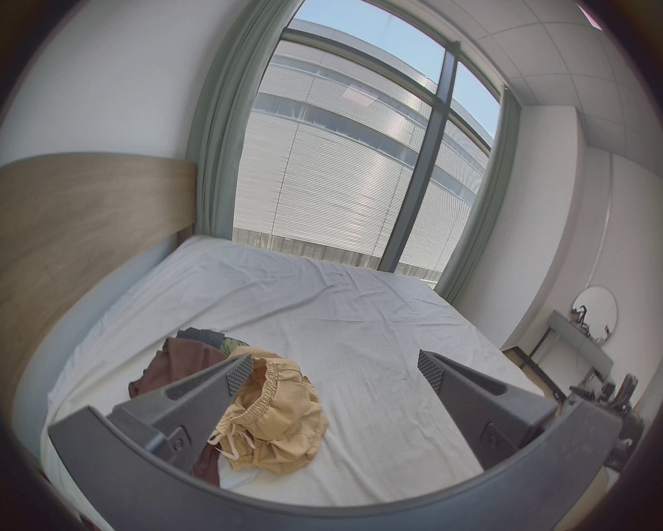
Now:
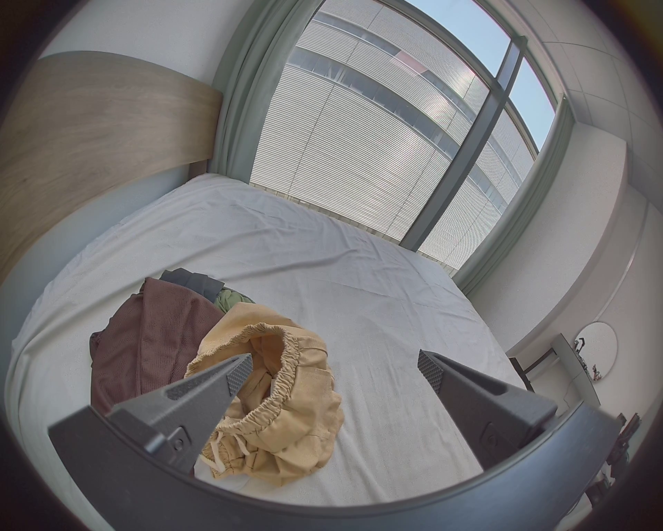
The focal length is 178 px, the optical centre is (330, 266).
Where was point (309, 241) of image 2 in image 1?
[289, 286]
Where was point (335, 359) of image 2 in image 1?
[318, 380]
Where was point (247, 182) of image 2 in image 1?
[230, 237]
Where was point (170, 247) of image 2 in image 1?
[177, 310]
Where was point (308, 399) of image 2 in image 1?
[287, 400]
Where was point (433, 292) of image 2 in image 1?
[411, 307]
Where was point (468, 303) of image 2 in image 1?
[451, 308]
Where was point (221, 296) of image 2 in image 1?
[224, 343]
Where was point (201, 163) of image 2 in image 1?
[187, 228]
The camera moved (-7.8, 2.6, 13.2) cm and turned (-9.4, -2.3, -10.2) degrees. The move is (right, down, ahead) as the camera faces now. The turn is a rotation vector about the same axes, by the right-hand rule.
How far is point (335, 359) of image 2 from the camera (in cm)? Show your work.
Match in image 1: (318, 380)
Lens distortion: too large to triangulate
Depth by eye ≈ 37.9 cm
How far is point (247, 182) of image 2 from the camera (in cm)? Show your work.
Match in image 1: (230, 237)
Lens distortion: too large to triangulate
Depth by eye ≈ 100.2 cm
